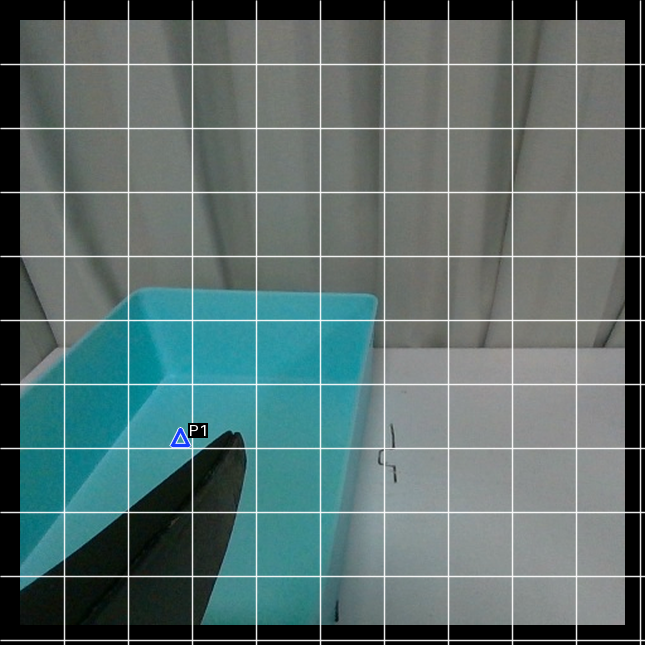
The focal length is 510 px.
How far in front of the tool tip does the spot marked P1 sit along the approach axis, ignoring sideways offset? 0.273 metres
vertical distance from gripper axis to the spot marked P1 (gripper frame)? 0.248 metres down
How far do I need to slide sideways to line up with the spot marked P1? 0.205 metres left
